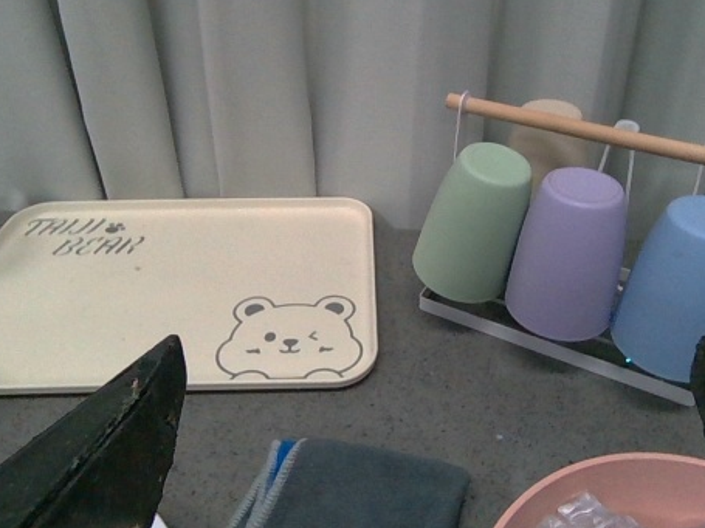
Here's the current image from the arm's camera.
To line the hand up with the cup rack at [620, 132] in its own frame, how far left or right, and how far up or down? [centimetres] Go 18.4 centimetres to the right and 11.8 centimetres down.
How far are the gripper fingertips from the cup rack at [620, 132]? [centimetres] 43.6 centimetres.
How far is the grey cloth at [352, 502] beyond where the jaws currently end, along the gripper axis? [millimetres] Approximately 153 millimetres.
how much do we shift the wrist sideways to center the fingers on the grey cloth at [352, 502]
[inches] It comes to 0.9 inches to the left.
